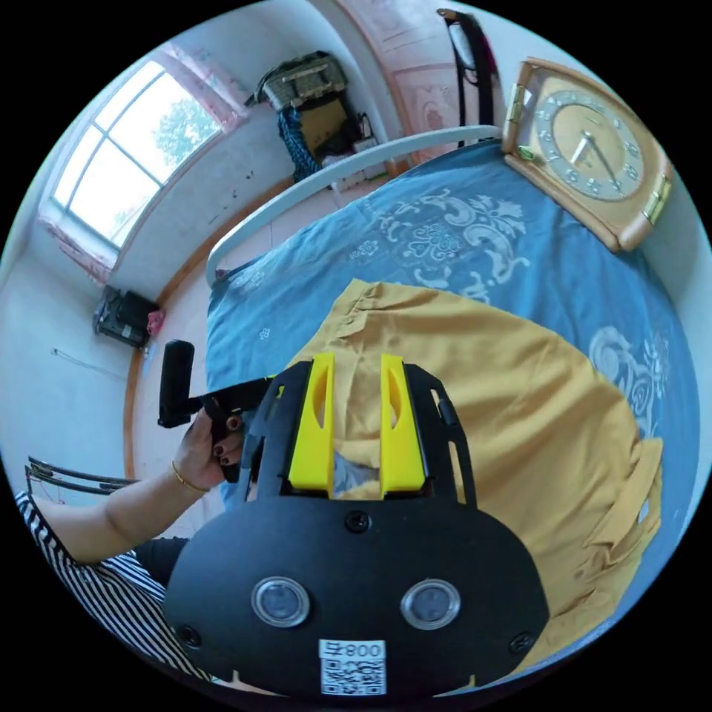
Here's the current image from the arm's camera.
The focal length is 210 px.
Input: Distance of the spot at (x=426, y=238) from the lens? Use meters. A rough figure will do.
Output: 0.28 m
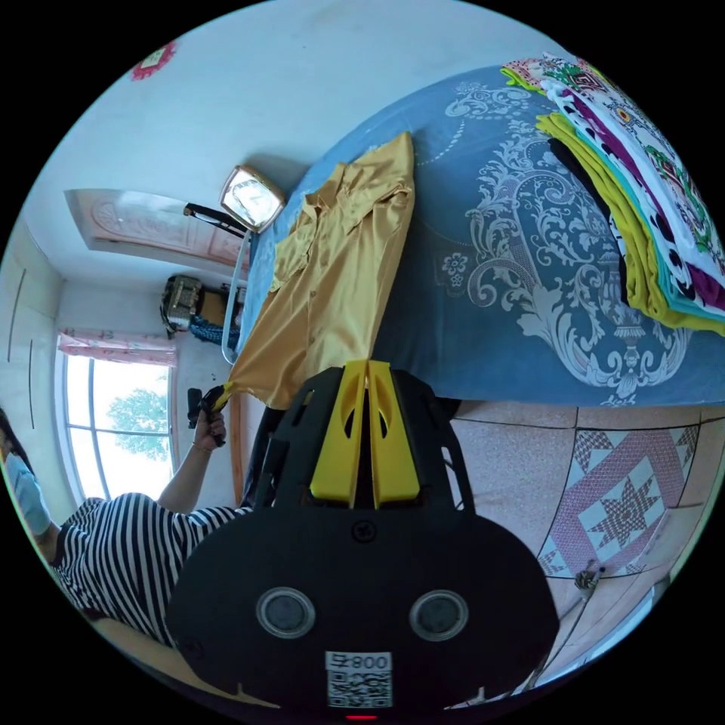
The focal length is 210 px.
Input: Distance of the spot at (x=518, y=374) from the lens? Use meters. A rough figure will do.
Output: 0.20 m
